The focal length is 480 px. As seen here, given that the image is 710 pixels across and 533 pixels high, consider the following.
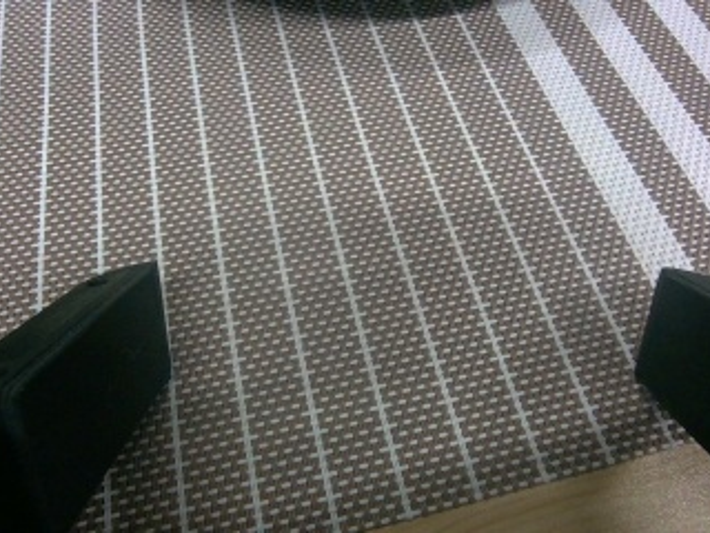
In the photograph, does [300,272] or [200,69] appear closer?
[300,272]

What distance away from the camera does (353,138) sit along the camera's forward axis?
121 millimetres

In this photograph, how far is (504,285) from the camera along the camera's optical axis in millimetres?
103

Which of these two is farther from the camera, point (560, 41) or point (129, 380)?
point (560, 41)

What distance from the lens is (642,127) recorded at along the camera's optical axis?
0.401ft

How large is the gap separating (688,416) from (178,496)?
8.6cm

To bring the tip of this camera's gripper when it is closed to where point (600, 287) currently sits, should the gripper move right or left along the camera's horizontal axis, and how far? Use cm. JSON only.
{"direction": "right", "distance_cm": 4.3}

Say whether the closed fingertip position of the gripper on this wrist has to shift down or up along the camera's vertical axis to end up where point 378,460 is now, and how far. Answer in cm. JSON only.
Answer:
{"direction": "down", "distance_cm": 2.8}

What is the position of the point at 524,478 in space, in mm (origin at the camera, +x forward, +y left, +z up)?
(87, -31, -38)

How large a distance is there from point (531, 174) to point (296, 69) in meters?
0.07

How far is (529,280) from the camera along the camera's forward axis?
10.4cm

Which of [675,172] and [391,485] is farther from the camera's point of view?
[675,172]

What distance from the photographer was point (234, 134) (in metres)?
0.12

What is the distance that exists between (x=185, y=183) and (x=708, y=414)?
111 mm

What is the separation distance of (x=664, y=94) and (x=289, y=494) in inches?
5.30

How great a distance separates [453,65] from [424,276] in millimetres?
65

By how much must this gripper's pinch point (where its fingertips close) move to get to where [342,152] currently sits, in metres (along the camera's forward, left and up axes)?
(0.005, 0.013, 0.036)

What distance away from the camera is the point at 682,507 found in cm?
8.5

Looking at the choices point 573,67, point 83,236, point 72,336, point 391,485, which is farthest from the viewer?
point 573,67

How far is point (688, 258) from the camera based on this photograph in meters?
0.11

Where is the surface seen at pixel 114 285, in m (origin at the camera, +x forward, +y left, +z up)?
(0.077, 0.039, -0.003)

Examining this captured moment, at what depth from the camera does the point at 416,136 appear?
0.12m

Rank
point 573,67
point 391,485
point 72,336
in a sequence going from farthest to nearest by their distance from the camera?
point 573,67 > point 391,485 > point 72,336

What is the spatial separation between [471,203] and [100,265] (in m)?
0.08

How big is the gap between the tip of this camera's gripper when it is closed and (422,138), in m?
0.04

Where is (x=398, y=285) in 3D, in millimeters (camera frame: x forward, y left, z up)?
(103, -9, -4)

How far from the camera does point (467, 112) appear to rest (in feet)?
0.41
